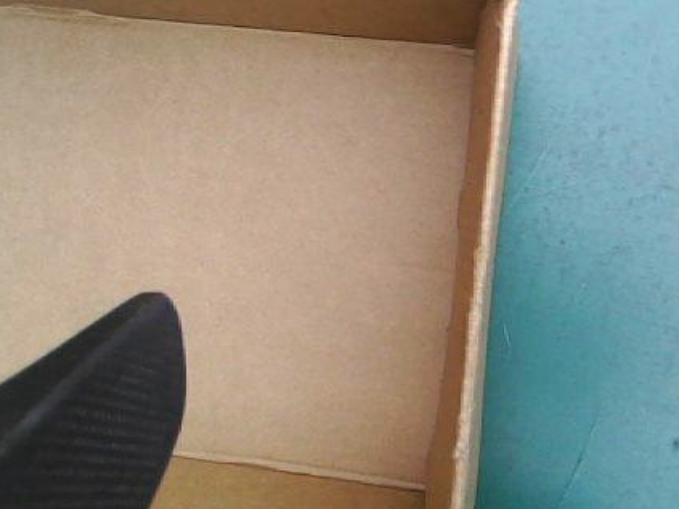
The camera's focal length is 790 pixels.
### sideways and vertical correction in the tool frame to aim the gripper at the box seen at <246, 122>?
Left by 8.7 centimetres and down by 3.9 centimetres.

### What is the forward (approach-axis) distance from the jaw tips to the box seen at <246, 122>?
Approximately 21.4 centimetres.

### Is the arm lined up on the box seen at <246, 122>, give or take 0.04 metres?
No.

